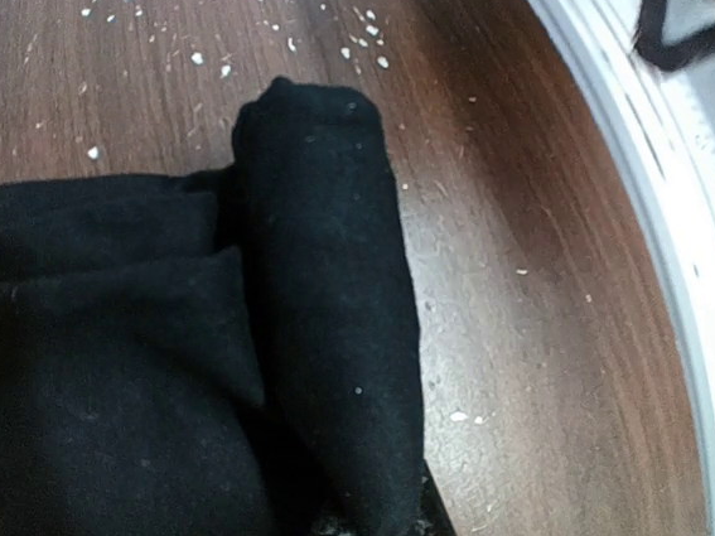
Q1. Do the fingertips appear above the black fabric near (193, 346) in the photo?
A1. no

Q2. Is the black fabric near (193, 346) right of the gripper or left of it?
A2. left

